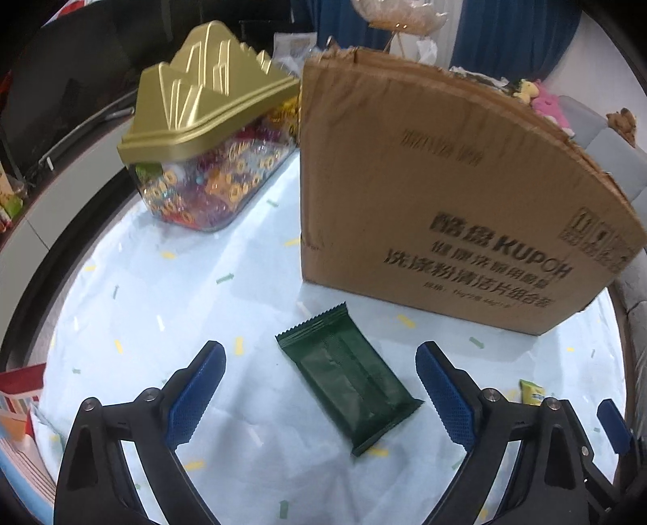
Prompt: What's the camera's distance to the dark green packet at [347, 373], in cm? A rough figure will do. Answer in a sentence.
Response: From the viewpoint of this photo, the dark green packet at [347, 373] is 14 cm away.

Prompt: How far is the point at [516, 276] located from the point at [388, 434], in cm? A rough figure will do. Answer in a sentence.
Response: The point at [516, 276] and the point at [388, 434] are 13 cm apart.

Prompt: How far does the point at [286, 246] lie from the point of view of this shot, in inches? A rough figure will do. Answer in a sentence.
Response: The range from the camera to the point at [286, 246] is 8 in.

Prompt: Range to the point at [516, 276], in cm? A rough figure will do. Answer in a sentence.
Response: The distance from the camera to the point at [516, 276] is 12 cm.

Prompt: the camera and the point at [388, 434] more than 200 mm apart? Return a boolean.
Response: false

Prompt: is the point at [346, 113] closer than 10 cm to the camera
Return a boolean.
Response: true

